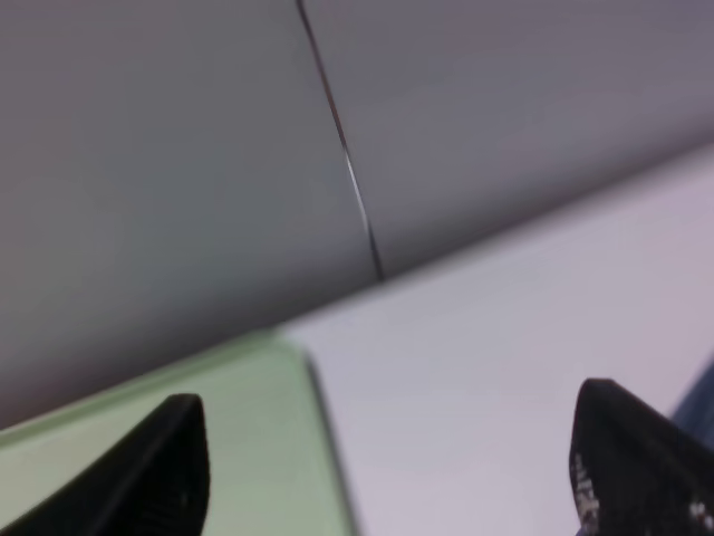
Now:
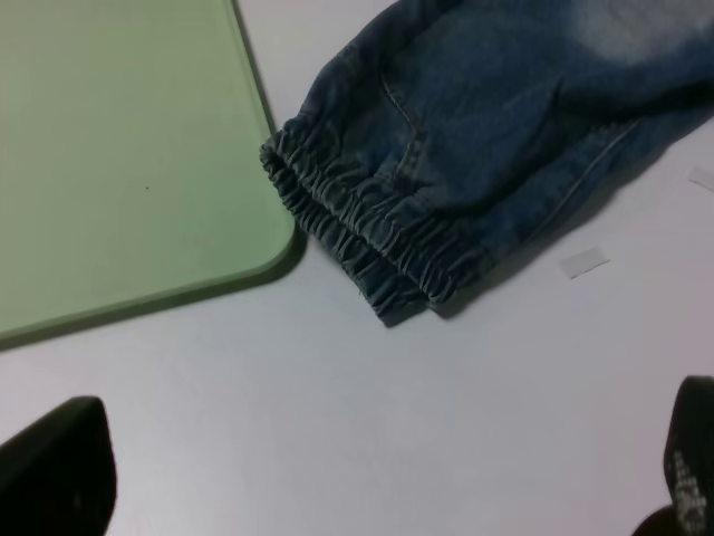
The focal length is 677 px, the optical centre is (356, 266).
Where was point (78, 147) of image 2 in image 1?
out of view
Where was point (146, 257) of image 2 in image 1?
out of view
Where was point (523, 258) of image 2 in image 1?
out of view
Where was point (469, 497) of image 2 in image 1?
out of view
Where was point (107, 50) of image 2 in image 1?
out of view
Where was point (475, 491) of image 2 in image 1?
out of view
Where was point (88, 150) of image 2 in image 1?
out of view
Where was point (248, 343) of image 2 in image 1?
out of view
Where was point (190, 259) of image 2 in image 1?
out of view
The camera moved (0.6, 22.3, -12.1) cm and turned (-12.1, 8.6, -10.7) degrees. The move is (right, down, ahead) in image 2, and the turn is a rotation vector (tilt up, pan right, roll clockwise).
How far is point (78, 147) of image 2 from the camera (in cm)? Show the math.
Match in image 1: out of view, so can't triangulate
Estimated depth ≈ 44.4 cm
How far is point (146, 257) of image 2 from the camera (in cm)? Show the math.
Match in image 1: out of view, so can't triangulate
Estimated depth ≈ 40.2 cm
